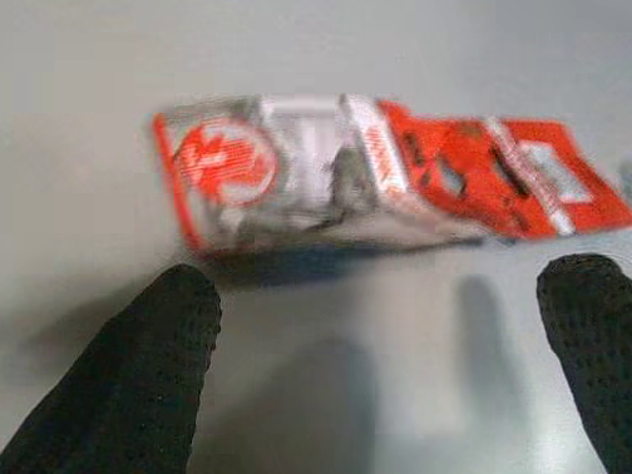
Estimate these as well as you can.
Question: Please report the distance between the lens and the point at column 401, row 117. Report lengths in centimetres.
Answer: Maybe 17.3 centimetres.

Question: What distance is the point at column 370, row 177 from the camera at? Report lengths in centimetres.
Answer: Roughly 15.0 centimetres.

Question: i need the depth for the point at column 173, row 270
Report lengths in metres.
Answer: It's 0.094 metres away.

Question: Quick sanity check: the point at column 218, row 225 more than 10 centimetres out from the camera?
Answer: yes

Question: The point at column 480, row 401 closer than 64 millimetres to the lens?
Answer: no

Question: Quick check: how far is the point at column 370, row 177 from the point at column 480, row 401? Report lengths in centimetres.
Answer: Close to 6.9 centimetres.

